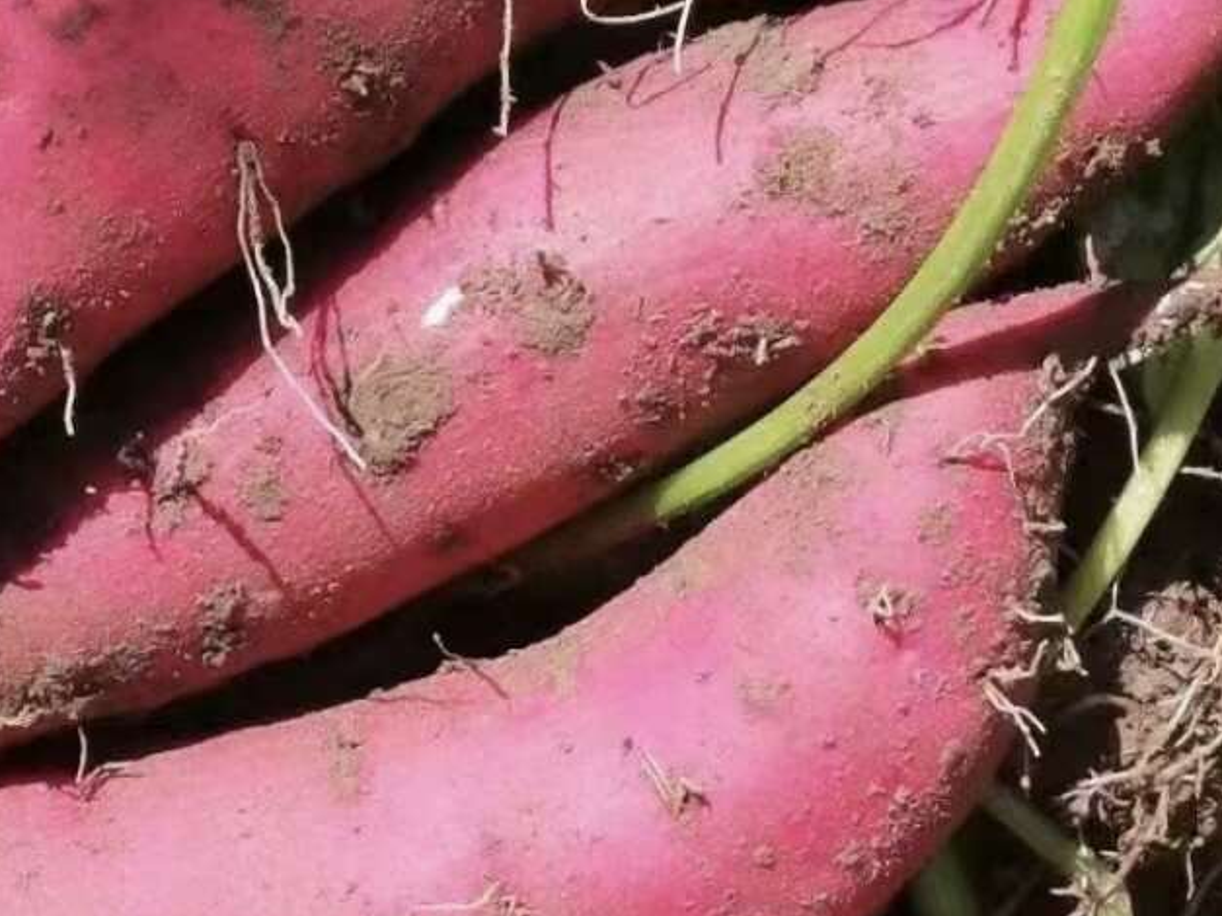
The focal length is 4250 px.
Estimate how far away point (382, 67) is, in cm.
46.7
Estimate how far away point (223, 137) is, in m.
0.464
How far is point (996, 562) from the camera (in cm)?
46.8
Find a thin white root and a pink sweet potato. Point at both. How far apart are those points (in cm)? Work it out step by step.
Thin white root: pixel (275, 287), depth ≈ 47.8 cm
Pink sweet potato: pixel (342, 862), depth ≈ 48.2 cm
Difference in the image plane ≈ 6.5 cm
Depth difference = 48.2 - 47.8 = 0.4 cm
Straight-line distance = √(difference in the image plane² + depth difference²) = √(6.5² + 0.4²) = 6.5 cm
